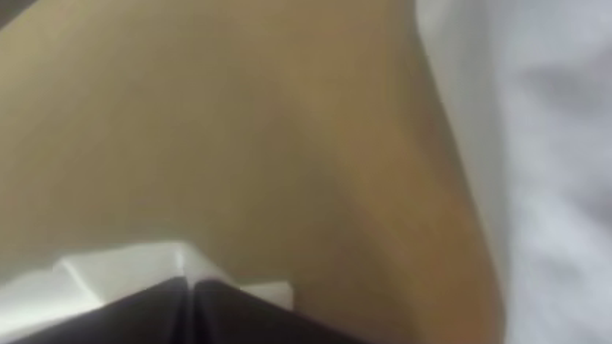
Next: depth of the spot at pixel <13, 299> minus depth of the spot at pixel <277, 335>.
About 14.1cm
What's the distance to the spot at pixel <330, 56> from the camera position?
About 17.0cm
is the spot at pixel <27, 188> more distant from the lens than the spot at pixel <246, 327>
Yep
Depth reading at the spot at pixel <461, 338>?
About 16.4cm
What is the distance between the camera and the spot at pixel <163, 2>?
About 18.3cm
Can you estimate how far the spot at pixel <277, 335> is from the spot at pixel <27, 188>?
About 18.4cm
